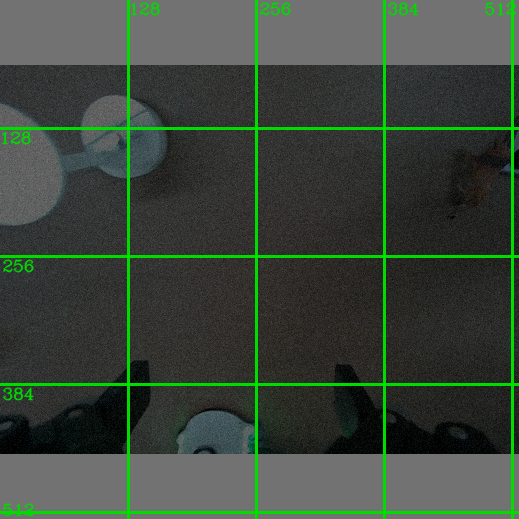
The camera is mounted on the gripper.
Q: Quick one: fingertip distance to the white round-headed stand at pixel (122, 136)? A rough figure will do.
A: 0.45 m
